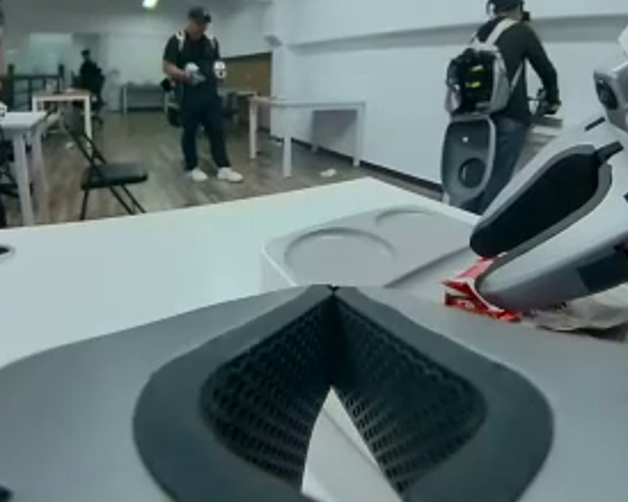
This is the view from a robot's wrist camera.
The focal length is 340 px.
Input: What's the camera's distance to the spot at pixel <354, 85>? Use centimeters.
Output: Roughly 340.7 centimeters from the viewpoint.
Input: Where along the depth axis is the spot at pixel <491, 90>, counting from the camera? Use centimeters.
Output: It's roughly 145.0 centimeters from the lens.
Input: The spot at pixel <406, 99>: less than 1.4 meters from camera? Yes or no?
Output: no
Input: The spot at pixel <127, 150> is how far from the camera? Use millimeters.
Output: 3974 millimeters, roughly.
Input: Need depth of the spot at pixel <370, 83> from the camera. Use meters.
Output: The spot at pixel <370, 83> sits about 3.206 meters away.
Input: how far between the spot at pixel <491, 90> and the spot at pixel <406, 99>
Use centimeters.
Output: Somewhere around 158.1 centimeters.
